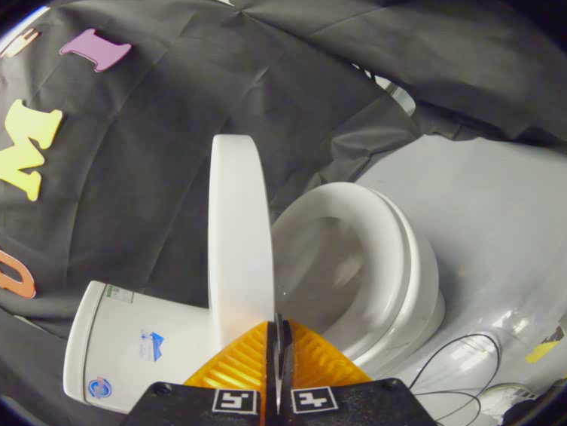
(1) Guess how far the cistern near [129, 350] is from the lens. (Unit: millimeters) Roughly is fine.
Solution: 324 mm
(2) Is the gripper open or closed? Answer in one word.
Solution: Closed
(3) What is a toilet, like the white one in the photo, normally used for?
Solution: Getting rid of human waste
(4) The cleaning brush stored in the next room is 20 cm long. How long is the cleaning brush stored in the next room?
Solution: 20 cm
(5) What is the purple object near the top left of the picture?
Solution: A letter I
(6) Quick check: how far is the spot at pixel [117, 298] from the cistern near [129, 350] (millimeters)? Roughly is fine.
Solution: 161 mm
